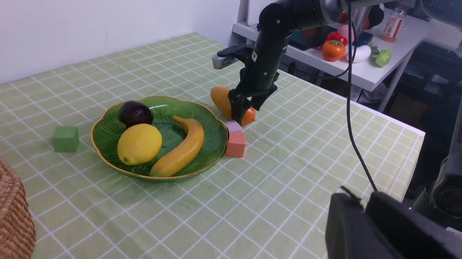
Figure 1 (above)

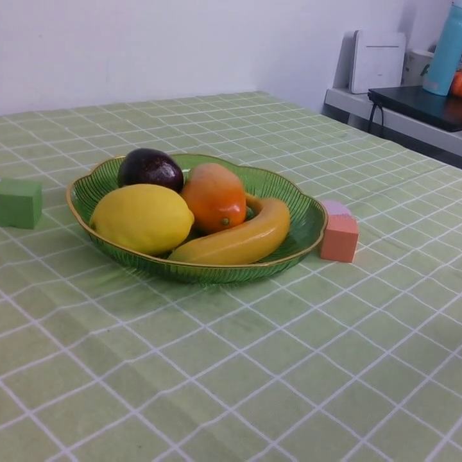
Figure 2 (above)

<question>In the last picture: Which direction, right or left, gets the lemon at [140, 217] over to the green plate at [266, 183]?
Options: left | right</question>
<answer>right</answer>
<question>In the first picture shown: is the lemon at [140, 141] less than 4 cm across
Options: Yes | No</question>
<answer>No</answer>
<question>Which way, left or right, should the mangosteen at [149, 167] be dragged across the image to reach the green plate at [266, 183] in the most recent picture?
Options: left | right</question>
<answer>right</answer>
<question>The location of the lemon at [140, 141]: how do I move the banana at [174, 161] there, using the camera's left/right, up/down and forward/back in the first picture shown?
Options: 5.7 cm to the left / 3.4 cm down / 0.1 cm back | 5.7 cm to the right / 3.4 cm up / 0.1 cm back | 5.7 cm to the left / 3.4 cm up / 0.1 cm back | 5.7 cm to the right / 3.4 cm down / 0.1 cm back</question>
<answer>5.7 cm to the left / 3.4 cm up / 0.1 cm back</answer>
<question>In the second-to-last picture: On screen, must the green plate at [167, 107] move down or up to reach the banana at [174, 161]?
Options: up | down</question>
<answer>down</answer>
